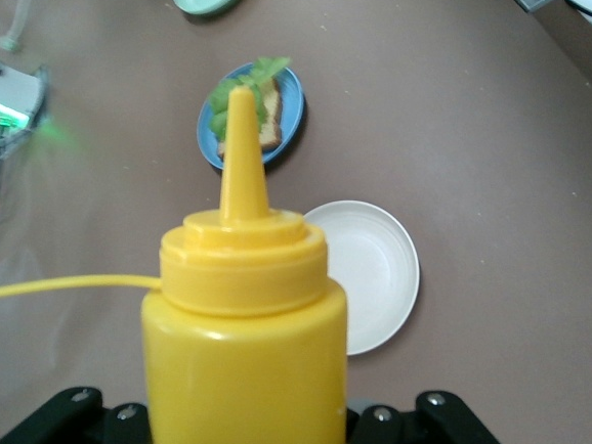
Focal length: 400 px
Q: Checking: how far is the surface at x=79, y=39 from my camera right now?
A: 0.929 m
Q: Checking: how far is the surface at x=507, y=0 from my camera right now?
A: 0.531 m
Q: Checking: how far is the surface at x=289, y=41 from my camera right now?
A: 0.670 m
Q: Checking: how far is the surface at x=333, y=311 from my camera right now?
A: 0.086 m
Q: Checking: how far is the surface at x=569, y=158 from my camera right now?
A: 0.454 m
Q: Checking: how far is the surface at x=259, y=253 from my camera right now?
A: 0.079 m
